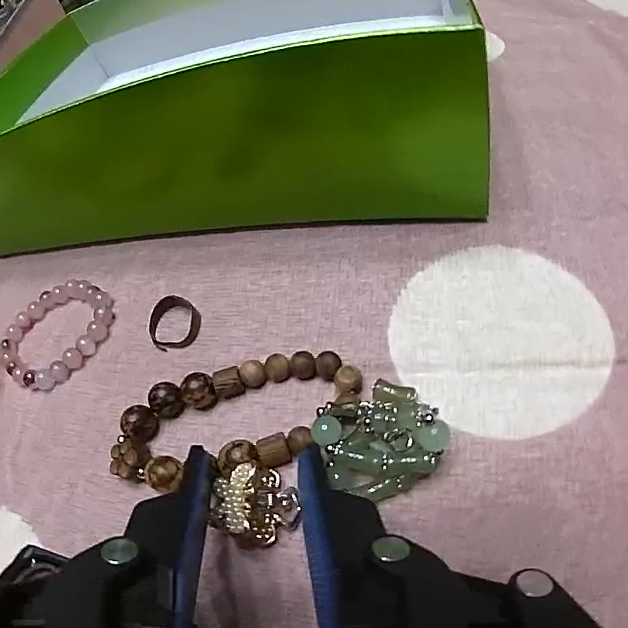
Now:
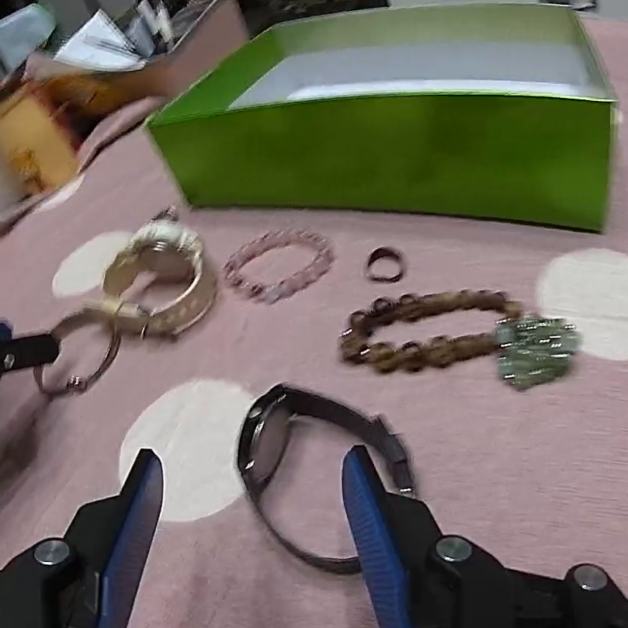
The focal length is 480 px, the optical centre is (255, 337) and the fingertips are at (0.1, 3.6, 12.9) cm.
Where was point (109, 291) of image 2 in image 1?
out of view
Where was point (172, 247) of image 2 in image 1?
out of view
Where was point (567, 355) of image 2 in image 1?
[425, 456]
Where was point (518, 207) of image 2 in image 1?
[369, 200]
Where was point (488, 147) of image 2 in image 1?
[321, 119]
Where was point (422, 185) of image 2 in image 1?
[239, 188]
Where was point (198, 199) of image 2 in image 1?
out of view
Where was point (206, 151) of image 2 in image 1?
out of view
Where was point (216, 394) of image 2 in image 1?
[0, 525]
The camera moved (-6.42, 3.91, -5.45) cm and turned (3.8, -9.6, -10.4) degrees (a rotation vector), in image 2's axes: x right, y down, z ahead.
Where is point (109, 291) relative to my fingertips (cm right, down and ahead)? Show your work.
Same point in image 1: out of view, so can't triangulate
Depth ~ 26.4 cm
Right of the camera ~ -8.3 cm
Down from the camera ~ -2.6 cm
From the fingertips = (right, down, depth) - fingertips = (-8.3, -2.6, 26.4) - (0.1, 3.6, 12.9) = (-8.4, -6.2, 13.5) cm
Between the fingers? no
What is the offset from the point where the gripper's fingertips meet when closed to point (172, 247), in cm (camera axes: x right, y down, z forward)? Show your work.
Same point in image 1: out of view, so can't triangulate
Depth ~ 25.4 cm
Right of the camera ~ -4.5 cm
Down from the camera ~ -4.9 cm
From the fingertips = (right, down, depth) - fingertips = (-4.5, -4.9, 25.4) - (0.1, 3.6, 12.9) = (-4.6, -8.5, 12.5) cm
Between the fingers? no
